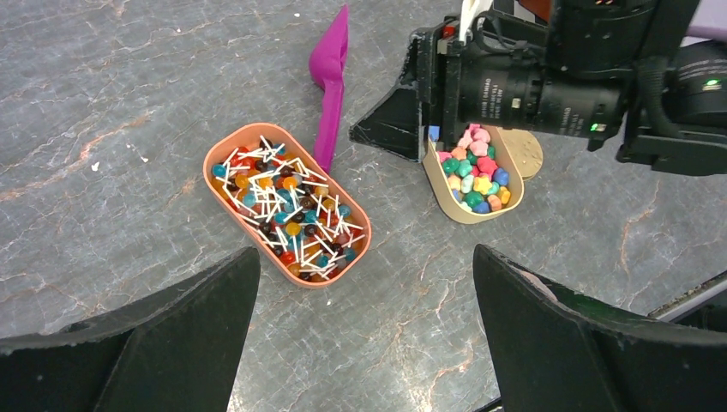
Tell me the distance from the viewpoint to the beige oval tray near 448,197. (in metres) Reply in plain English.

0.431 m or so.

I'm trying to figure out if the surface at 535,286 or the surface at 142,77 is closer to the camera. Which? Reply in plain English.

The surface at 535,286, it seems.

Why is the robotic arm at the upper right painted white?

It isn't white; the arm at the upper right is black.

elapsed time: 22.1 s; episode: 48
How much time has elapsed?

22.1 s

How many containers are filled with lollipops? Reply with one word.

One

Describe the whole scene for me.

A grey, stone-patterned surface holds an orange-pink container full of lollipops and a cream container full of small colourful pieces, with a purple scoop-like object lying nearby. A black robotic arm reaches in from the upper right, and two dark gripper fingers show at the bottom of the view.

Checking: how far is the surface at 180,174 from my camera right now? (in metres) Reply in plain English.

It's about 0.409 m away.

